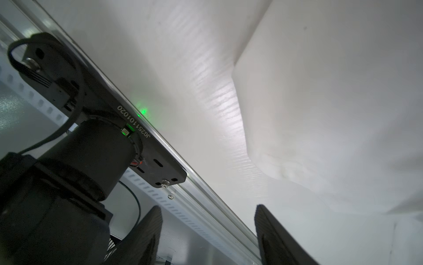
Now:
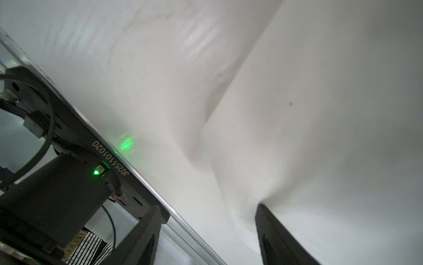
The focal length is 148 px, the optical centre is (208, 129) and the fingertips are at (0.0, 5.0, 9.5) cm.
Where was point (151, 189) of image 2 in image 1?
[170, 150]
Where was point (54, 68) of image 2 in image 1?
[85, 31]
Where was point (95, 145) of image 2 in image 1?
[120, 109]
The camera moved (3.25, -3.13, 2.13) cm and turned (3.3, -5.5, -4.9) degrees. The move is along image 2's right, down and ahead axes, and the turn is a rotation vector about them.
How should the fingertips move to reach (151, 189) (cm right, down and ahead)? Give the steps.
Same point in image 1: (170, 150)
Lens distortion: small
Corrected for the turn = (170, 150) rotated by (-3.3, 5.5, 4.9) degrees = (183, 156)
Shift in y = 156 - 189 = -33 px
Pixels from centre = 156 - 129 = 27 px
Depth = (focal length * move down - pixels from centre * move ahead) / shift = (148 * (-3.13) - 27 * 2.13) / (-33) = (-463.24 - 57.51) / (-33) = -520.75 / (-33) = 15.8 cm
Right of the camera: about -6.1 cm
Down from the camera: about 6.0 cm
From the fingertips = (right, down, depth) - fingertips = (-6.1, 6.0, 15.8) - (0.0, 5.0, 9.5) = (-6.1, 1.0, 6.3) cm
If I closed now, would that point be between the fingertips? no
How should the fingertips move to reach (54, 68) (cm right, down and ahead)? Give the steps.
Same point in image 1: (85, 31)
Lens distortion: small
Corrected for the turn = (85, 31) rotated by (-3.3, 5.5, 4.9) degrees = (118, 40)
Shift in x = 118 - 54 = 64 px
Pixels from centre = 118 - 208 = -90 px
Depth = (focal length * move right - pixels from centre * move ahead) / shift = (148 * 3.25 - (-90) * 2.13) / 64 = (481 - (-191.7)) / 64 = 672.7 / 64 = 10.5 cm
Right of the camera: about -10.9 cm
Down from the camera: about -4.0 cm
From the fingertips = (right, down, depth) - fingertips = (-10.9, -4.0, 10.5) - (0.0, 5.0, 9.5) = (-10.9, -9.0, 1.0) cm
If I closed now, would that point be between the fingertips? no
